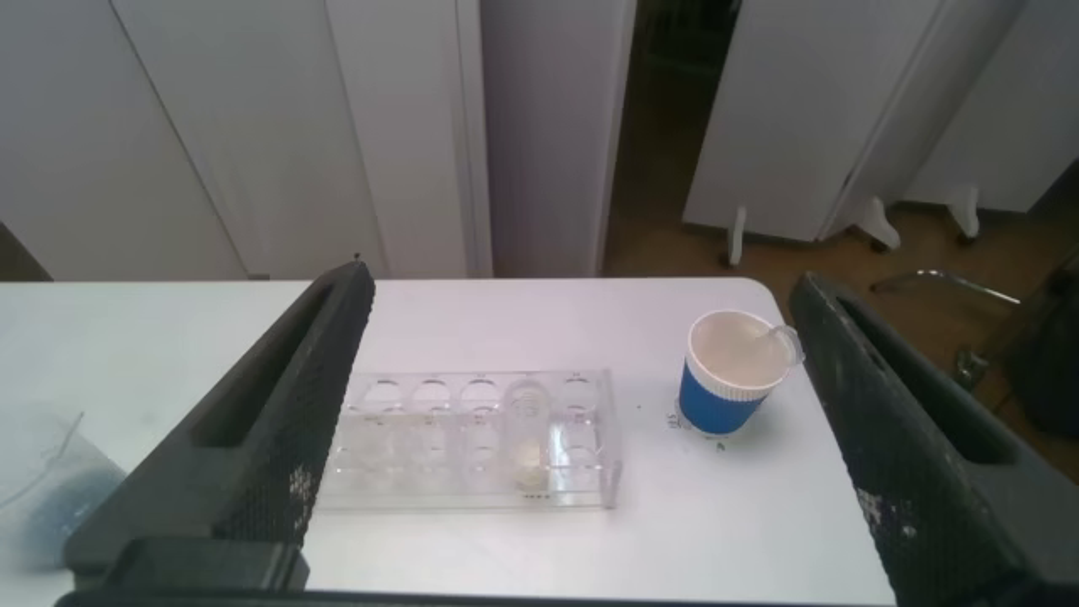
[request] Guess how far the cup at pixel (744,354) is from the lens. No need to be exact.
[reply] 42 centimeters
[request] The cup at pixel (744,354): how wide? No need to be exact.
[reply] 10 centimeters
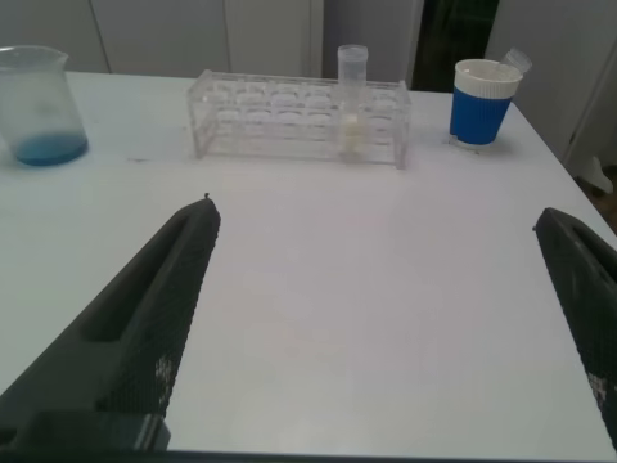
[request] Guess how far the blue-and-white paper cup at pixel (487,79) is from the lens. No need to be exact.
[reply] 50 centimeters
[request] The blue-and-white paper cup at pixel (487,79): how wide? No need to be exact.
[reply] 7 centimeters
